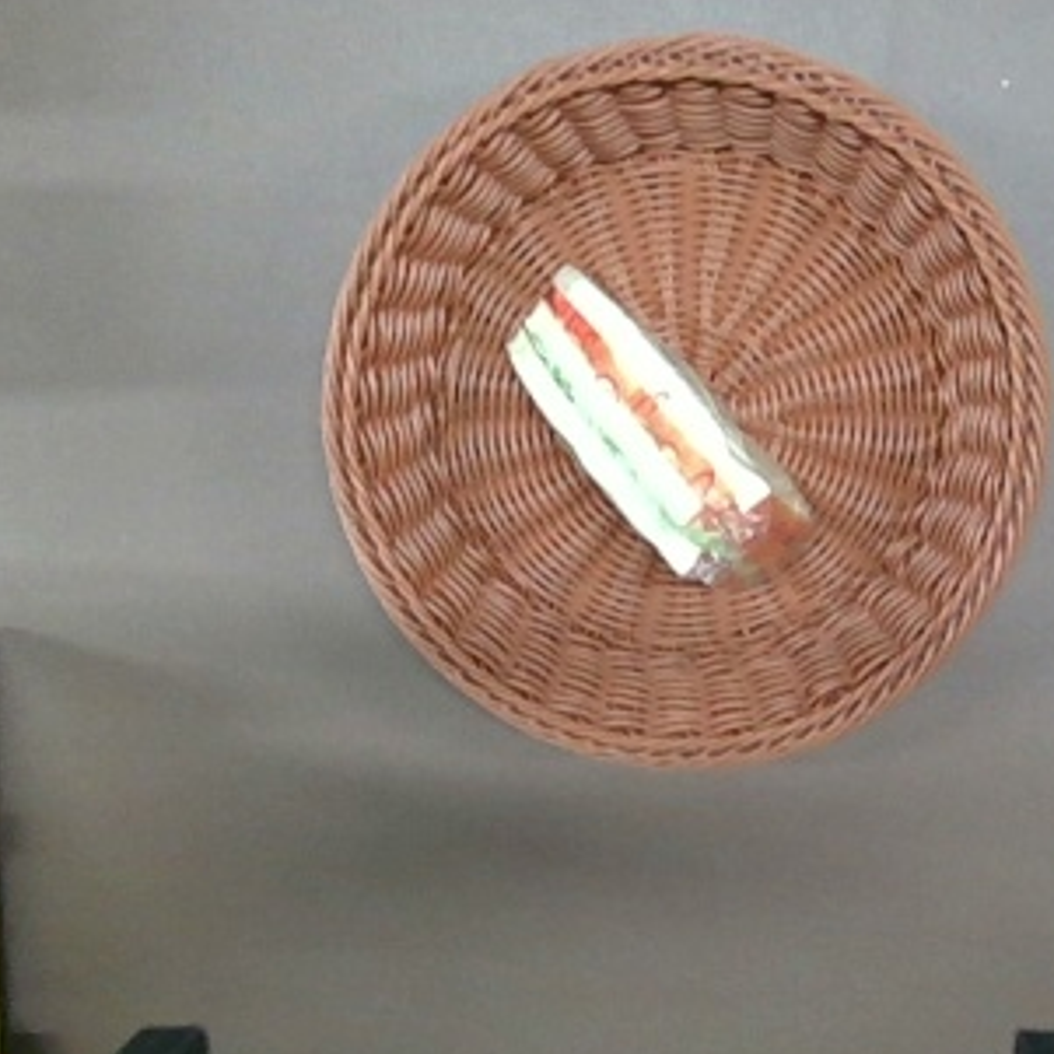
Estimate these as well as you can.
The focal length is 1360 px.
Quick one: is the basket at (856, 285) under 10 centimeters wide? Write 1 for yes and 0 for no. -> 0
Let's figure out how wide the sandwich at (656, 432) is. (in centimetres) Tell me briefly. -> About 5.3 centimeters across.
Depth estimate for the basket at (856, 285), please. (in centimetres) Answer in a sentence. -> It's roughly 57.8 centimeters from the lens.
